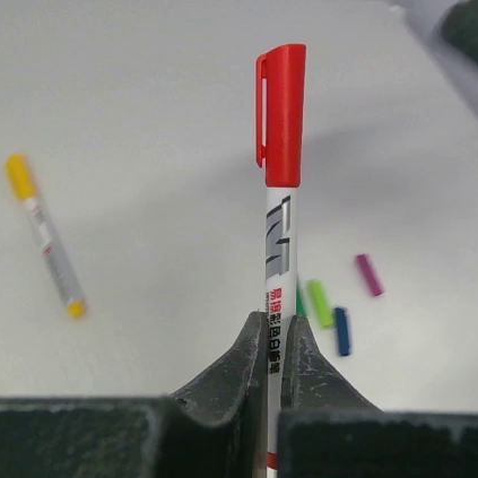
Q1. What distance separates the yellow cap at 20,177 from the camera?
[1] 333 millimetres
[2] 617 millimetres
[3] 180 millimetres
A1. 1

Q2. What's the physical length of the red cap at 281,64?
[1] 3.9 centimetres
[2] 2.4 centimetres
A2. 1

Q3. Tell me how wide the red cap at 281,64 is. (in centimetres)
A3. 1.5 centimetres.

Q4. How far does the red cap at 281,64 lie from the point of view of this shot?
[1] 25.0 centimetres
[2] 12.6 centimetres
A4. 2

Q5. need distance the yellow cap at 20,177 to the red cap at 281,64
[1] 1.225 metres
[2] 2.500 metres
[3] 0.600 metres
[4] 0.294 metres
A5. 4

